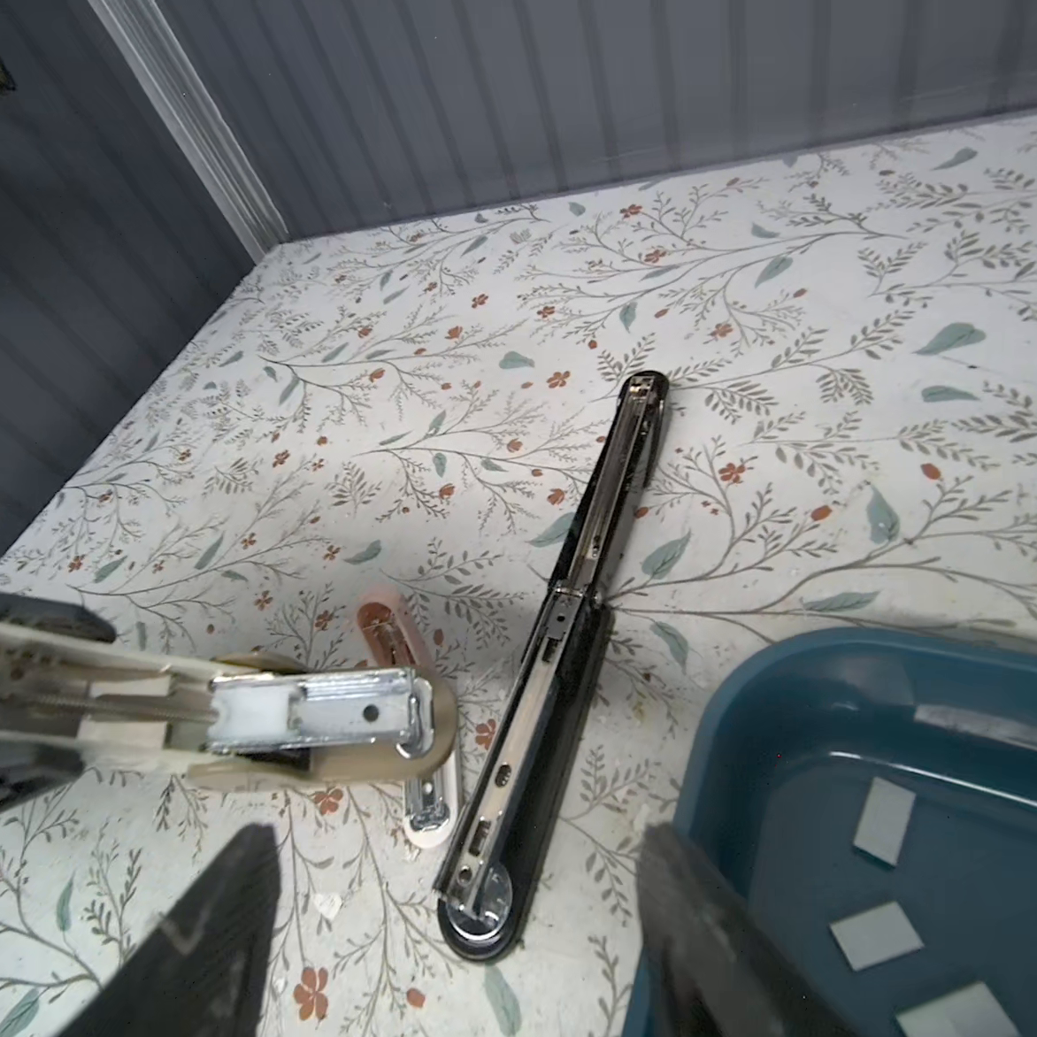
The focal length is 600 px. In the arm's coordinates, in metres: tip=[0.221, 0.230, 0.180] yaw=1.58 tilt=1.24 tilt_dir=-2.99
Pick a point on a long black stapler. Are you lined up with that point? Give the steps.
Long black stapler: at (563, 644)
Where the gripper would land if lowered straight down: (637, 992)
Offset right in the image ≈ -0.004 m
Offset up in the image ≈ 0.117 m
Image right, in the arm's axes = (cos(yaw), sin(yaw)) = (cos(1.58), sin(1.58)) = (-0.009, 1.000)
Image up, in the arm's axes = (-sin(yaw), cos(yaw)) = (-1.000, -0.009)
Move = offset right × image right + offset up × image up = -0.004 × (-0.009, 1.000) + 0.117 × (-1.000, -0.009) = (-0.117, -0.005) m
New position = tip + move = (0.221, 0.230) + (-0.117, -0.005) = (0.104, 0.225) m
Length of the move = √((-0.117)² + (-0.005)²) = 0.117 m
Lined up (within 0.02 m)? 0.117 ≥ 0.02, so no
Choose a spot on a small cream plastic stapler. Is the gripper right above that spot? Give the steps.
Small cream plastic stapler: at (286, 718)
Where the gripper would land if lowered straight down: (637, 992)
Offset right in the image ≈ -0.050 m
Offset up in the image ≈ 0.038 m
Image right, in the arm's axes = (cos(yaw), sin(yaw)) = (cos(1.58), sin(1.58)) = (-0.009, 1.000)
Image up, in the arm's axes = (-sin(yaw), cos(yaw)) = (-1.000, -0.009)
Move = offset right × image right + offset up × image up = -0.050 × (-0.009, 1.000) + 0.038 × (-1.000, -0.009) = (-0.038, -0.050) m
New position = tip + move = (0.221, 0.230) + (-0.038, -0.050) = (0.183, 0.180) m
Length of the move = √((-0.038)² + (-0.050)²) = 0.063 m
Lined up (within 0.02 m)? 0.063 ≥ 0.02, so no
